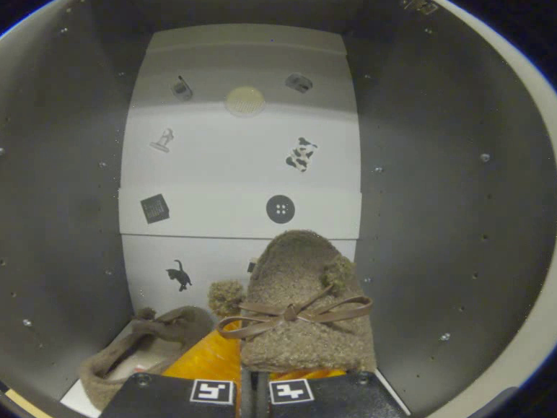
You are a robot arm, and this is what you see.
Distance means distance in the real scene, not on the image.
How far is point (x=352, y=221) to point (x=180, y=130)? 28.0 cm
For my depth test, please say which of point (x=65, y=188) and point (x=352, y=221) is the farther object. point (x=352, y=221)
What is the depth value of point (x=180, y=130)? 28.4 cm
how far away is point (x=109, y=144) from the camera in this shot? 23.3 cm
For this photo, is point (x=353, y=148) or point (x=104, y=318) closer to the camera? point (x=104, y=318)
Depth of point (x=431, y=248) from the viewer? 17.8 cm
